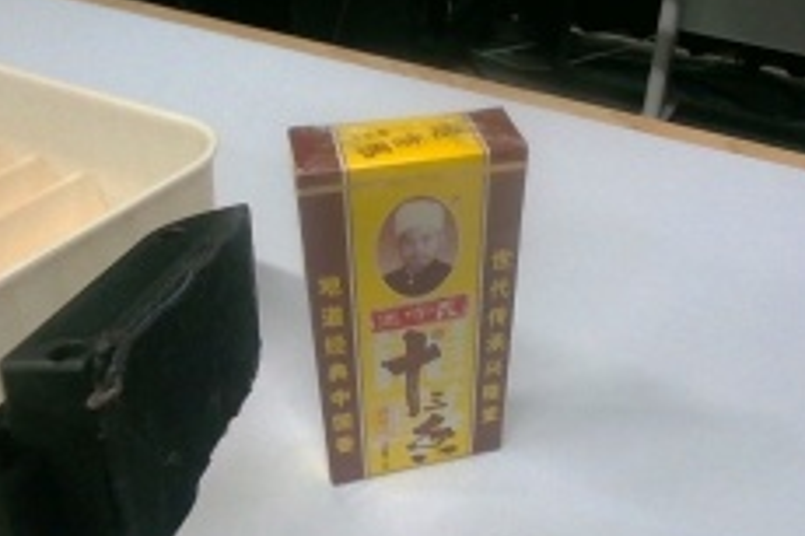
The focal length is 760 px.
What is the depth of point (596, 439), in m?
0.27
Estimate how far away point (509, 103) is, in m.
0.49
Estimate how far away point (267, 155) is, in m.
0.42
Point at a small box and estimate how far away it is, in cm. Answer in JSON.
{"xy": [411, 180], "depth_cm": 18.9}
